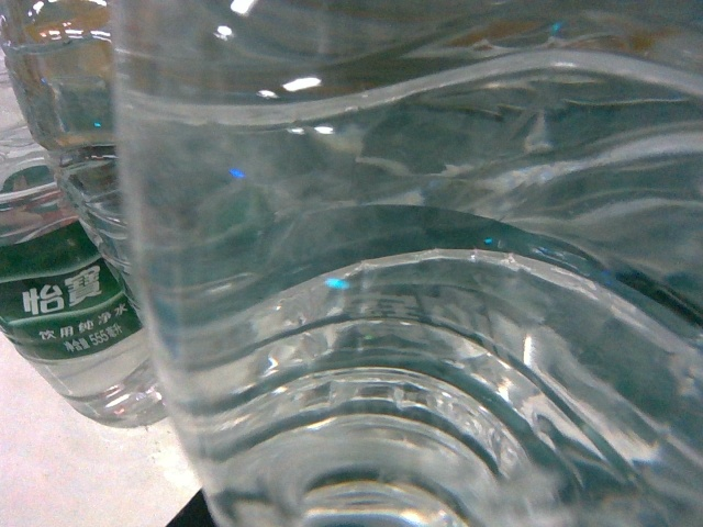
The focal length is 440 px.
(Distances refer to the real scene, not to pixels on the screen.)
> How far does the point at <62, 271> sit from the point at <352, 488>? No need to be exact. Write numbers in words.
one hundred fifteen millimetres
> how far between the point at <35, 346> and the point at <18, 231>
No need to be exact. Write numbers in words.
fifty-one millimetres
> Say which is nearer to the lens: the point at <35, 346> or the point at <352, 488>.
the point at <352, 488>
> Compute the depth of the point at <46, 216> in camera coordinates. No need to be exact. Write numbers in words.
one hundred twenty-eight millimetres
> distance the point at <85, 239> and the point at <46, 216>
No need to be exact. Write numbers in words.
thirteen millimetres
